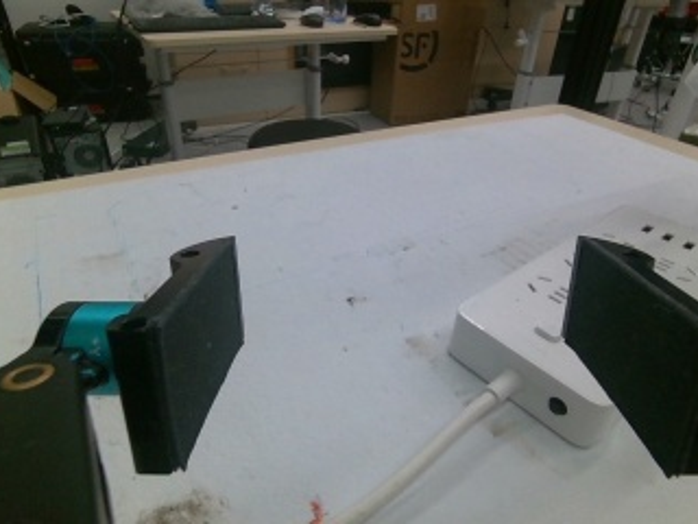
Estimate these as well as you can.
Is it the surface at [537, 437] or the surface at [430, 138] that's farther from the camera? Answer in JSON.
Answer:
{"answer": "surface at [430, 138]"}
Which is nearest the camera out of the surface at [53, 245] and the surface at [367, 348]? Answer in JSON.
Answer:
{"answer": "surface at [367, 348]"}
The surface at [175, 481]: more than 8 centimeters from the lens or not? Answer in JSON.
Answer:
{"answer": true}
